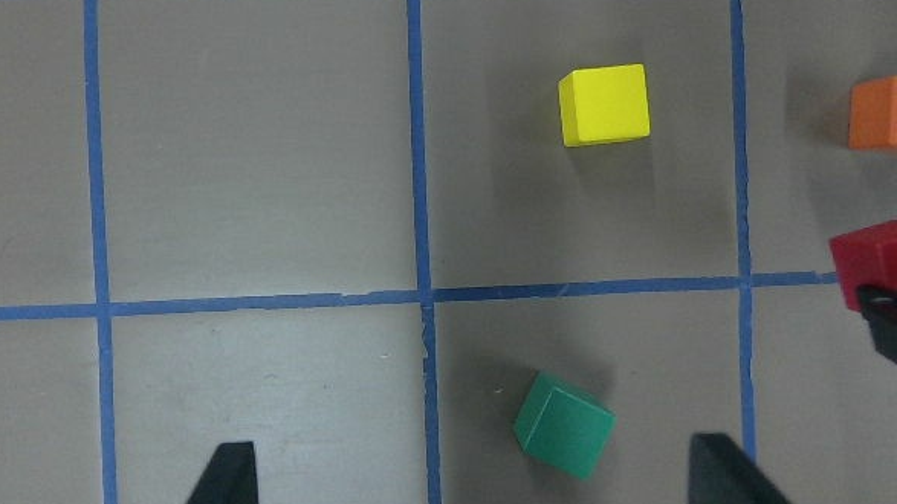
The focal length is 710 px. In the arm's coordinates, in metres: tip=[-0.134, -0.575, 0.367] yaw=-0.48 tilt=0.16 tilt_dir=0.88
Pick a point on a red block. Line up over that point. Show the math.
Red block: at (864, 254)
Spot straight below the gripper: (417, 300)
Error right in the image: about 0.246 m
Error up in the image: about 0.032 m
Image right, in the arm's axes = (cos(yaw), sin(yaw)) = (cos(-0.48), sin(-0.48)) = (0.887, -0.462)
Image up, in the arm's axes = (-sin(yaw), cos(yaw)) = (0.462, 0.887)
Move = error right * image right + error up * image up = 0.246 * (0.887, -0.462) + 0.032 * (0.462, 0.887) = (0.233, -0.085) m
Target = tip + move = (-0.134, -0.575) + (0.233, -0.085) = (0.099, -0.660) m
Distance to move = sqrt(0.233^2 + (-0.085)^2) = 0.248 m
Lined up before the move (within 0.02 m)? 0.248 >= 0.02, so no
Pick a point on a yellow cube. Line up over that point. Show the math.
Yellow cube: at (602, 98)
Spot straight below the gripper: (417, 300)
Error right in the image: about 0.127 m
Error up in the image: about 0.139 m
Image right, in the arm's axes = (cos(yaw), sin(yaw)) = (cos(-0.48), sin(-0.48)) = (0.887, -0.462)
Image up, in the arm's axes = (-sin(yaw), cos(yaw)) = (0.462, 0.887)
Move = error right * image right + error up * image up = 0.127 * (0.887, -0.462) + 0.139 * (0.462, 0.887) = (0.177, 0.065) m
Target = tip + move = (-0.134, -0.575) + (0.177, 0.065) = (0.043, -0.510) m
Distance to move = sqrt(0.177^2 + 0.065^2) = 0.189 m
Lined up before the move (within 0.02 m)? 0.189 >= 0.02, so no
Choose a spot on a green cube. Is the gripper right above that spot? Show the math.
Green cube: at (563, 426)
Spot straight below the gripper: (417, 300)
Error right in the image: about 0.095 m
Error up in the image: about -0.083 m
Image right, in the arm's axes = (cos(yaw), sin(yaw)) = (cos(-0.48), sin(-0.48)) = (0.887, -0.462)
Image up, in the arm's axes = (-sin(yaw), cos(yaw)) = (0.462, 0.887)
Move = error right * image right + error up * image up = 0.095 * (0.887, -0.462) + (-0.083) * (0.462, 0.887) = (0.046, -0.118) m
Target = tip + move = (-0.134, -0.575) + (0.046, -0.118) = (-0.088, -0.693) m
Distance to move = sqrt(0.046^2 + (-0.118)^2) = 0.127 m
Lined up (within 0.02 m)? 0.127 >= 0.02, so no
